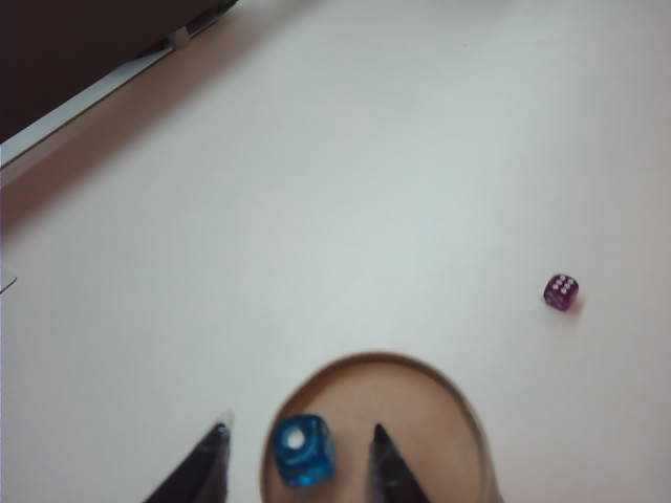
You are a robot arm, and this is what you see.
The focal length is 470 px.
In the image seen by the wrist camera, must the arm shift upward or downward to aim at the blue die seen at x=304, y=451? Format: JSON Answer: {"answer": "down"}
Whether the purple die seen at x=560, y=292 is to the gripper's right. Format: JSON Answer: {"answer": true}
